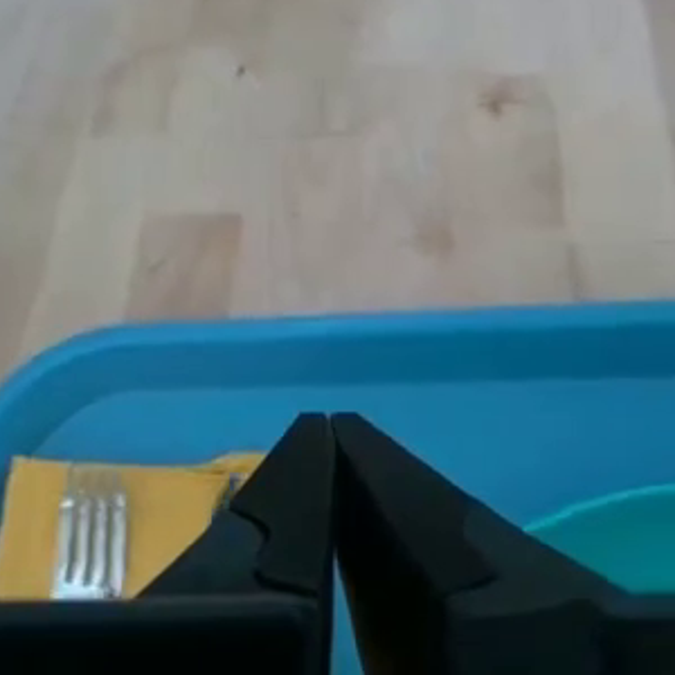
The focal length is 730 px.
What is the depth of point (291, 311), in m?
0.309
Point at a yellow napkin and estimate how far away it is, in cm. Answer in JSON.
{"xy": [174, 493], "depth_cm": 26.8}
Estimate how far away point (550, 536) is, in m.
0.216
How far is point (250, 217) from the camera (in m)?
0.338
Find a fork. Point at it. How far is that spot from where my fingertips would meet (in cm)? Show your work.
Where the fingertips would meet: at (321, 437), depth ~ 11.0 cm
Fork: at (91, 568), depth ~ 25.8 cm
Forward = object depth - fingertip depth = 25.8 - 11.0 = 14.8 cm
Right of the fingertips ~ -6.8 cm
Down from the fingertips ~ 7.3 cm
Total distance = sqrt(forward**2 + right**2 + down**2) = sqrt(14.8**2 + (-6.8)**2 + 7.3**2) = 17.8 cm
